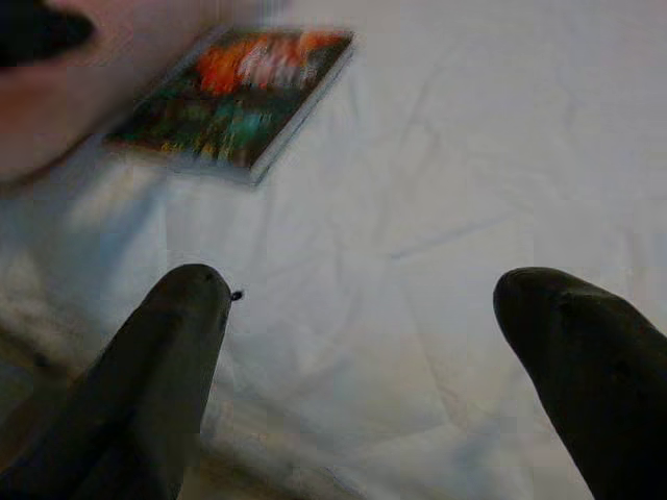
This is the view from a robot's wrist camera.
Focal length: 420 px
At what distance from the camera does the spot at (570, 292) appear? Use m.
0.079 m
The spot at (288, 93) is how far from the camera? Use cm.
35.3 cm
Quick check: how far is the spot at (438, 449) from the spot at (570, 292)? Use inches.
6.5 in
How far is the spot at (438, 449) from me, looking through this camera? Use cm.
21.5 cm
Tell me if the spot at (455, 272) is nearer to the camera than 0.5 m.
yep
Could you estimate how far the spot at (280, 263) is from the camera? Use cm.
26.5 cm
